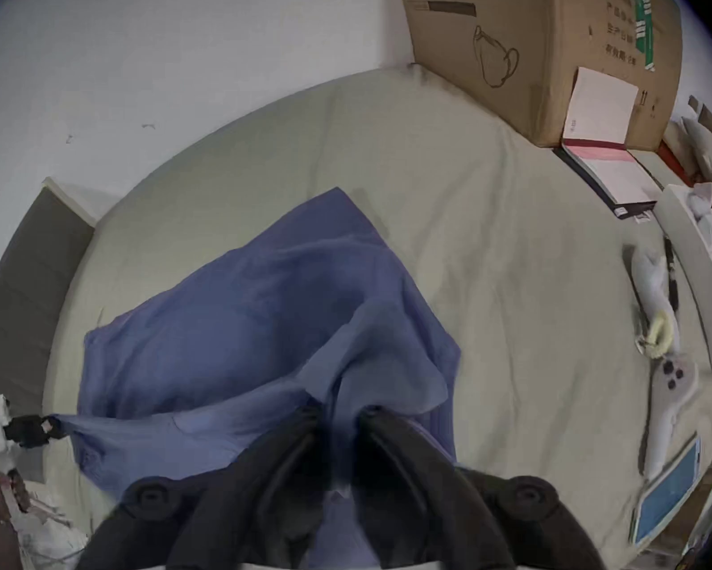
The photo places the spot at <320, 168> at a depth of 37.4 cm.
When the spot at <543, 206> and the spot at <537, 329> are compared by distance to the camera, the closer is the spot at <537, 329>.
The spot at <249, 192> lies at roughly 39.2 cm from the camera.
